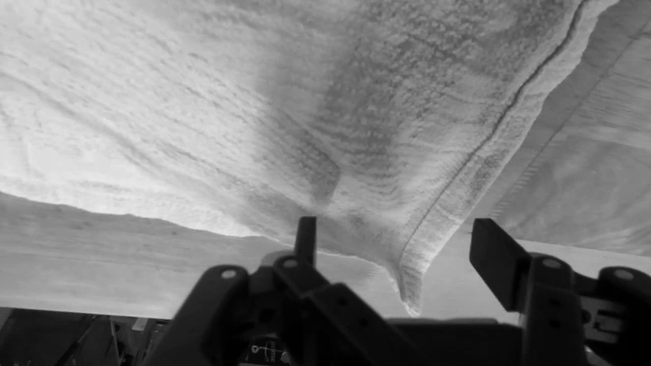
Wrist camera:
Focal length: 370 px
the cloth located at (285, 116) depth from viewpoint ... 0.152 m
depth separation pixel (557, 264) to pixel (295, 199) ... 0.061 m
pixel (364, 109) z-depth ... 0.149 m
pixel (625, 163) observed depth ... 0.181 m
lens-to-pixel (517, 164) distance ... 0.181 m
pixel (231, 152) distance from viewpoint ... 0.165 m
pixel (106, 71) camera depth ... 0.142 m
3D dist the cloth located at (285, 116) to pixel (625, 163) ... 0.165 m
